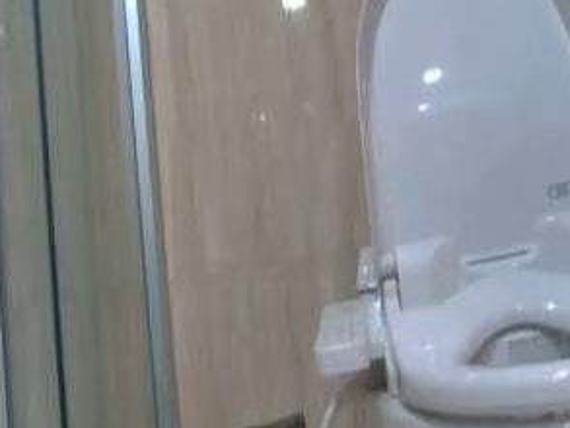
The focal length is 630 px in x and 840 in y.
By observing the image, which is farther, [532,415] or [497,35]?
[497,35]

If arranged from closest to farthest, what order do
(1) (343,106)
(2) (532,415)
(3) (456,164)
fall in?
1. (2) (532,415)
2. (3) (456,164)
3. (1) (343,106)

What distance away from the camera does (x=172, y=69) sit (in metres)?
1.32

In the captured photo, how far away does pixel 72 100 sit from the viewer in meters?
1.32

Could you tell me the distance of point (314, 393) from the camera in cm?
121.9

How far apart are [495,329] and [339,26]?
62.6cm

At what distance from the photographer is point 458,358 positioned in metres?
0.81

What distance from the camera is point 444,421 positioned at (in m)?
0.64

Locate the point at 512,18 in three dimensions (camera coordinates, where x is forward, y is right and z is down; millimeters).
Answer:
(1010, 380, -248)

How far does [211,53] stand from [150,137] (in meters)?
0.17

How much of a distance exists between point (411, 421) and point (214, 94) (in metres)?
0.74

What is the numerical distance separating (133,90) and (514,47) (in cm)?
71.6

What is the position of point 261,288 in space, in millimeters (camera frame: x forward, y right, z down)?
(1255, -37, 107)

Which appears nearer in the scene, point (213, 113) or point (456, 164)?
point (456, 164)

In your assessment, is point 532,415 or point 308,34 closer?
point 532,415

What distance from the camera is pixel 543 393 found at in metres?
0.55

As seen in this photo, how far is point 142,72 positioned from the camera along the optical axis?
1.29m

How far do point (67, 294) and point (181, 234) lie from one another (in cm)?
21.4

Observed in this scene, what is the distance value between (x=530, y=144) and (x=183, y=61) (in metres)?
0.69

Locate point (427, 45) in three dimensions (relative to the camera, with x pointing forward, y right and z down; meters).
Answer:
(1.016, 0.234, -0.208)

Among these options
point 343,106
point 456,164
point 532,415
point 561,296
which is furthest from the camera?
point 343,106

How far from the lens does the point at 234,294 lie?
4.134 ft

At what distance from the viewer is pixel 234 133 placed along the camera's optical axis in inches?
50.90
